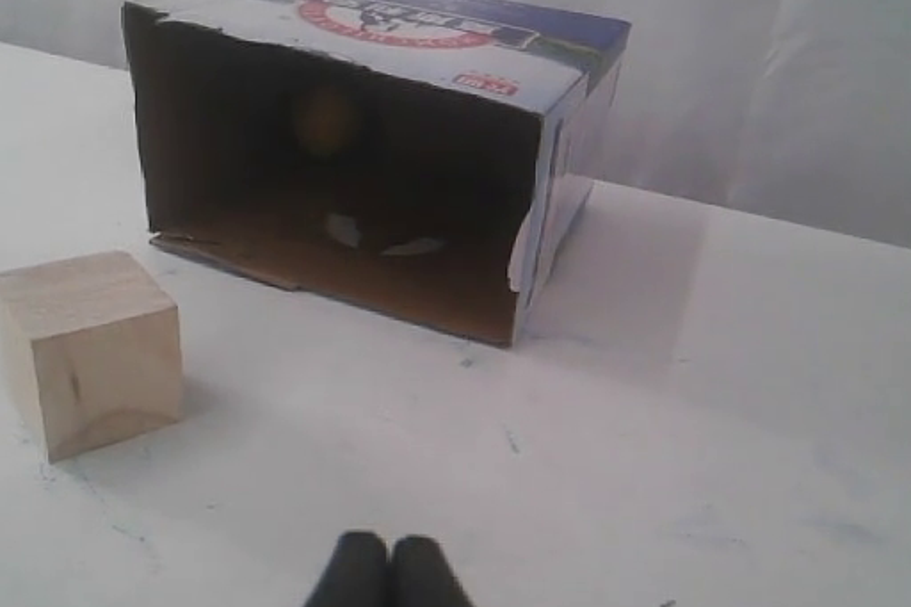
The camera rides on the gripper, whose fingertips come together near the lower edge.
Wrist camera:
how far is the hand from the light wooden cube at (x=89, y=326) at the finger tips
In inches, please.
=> 10.5 inches from the fingertips.
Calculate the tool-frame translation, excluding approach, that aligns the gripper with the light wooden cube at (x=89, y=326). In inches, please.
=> The gripper should go 4.6 inches to the left and 1.4 inches down.
